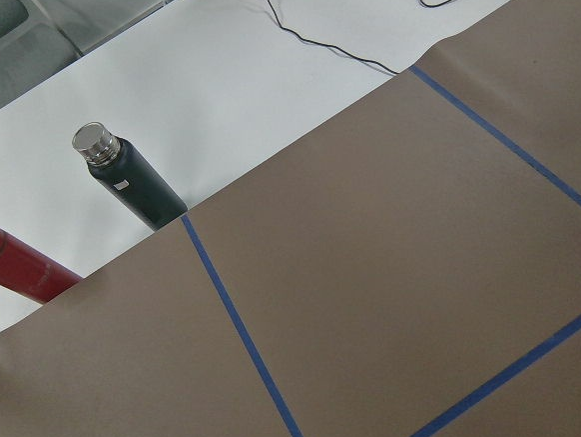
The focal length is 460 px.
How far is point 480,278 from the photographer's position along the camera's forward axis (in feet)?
1.68

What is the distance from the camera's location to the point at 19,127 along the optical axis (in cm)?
105.4

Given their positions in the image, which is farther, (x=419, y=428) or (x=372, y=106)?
(x=372, y=106)

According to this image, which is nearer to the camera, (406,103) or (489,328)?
(489,328)

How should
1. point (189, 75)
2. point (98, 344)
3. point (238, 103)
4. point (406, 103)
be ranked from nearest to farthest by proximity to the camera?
point (98, 344)
point (406, 103)
point (238, 103)
point (189, 75)

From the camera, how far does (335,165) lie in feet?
2.09

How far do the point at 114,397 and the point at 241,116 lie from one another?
21.05 inches

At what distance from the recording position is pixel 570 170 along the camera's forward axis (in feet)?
1.78

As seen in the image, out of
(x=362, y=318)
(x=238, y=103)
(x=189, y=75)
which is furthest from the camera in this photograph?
(x=189, y=75)

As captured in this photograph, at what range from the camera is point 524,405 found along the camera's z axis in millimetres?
442

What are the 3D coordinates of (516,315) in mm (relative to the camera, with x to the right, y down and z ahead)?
(234, 100, 483)

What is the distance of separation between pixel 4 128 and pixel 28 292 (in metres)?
0.60

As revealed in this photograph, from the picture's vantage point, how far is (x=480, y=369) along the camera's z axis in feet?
1.53

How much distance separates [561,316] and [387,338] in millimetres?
175

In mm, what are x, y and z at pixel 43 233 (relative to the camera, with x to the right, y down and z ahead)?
(-463, 28, 867)

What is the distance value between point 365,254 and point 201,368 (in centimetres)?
23.7

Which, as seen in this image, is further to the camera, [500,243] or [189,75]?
[189,75]

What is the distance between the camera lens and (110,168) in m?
0.63

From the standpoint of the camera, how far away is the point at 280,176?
654 millimetres

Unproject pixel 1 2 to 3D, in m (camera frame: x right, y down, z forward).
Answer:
(-1.126, -0.840, 1.780)

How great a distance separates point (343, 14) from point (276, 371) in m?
0.74

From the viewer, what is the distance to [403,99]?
0.66 m

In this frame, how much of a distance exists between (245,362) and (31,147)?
76.5 cm
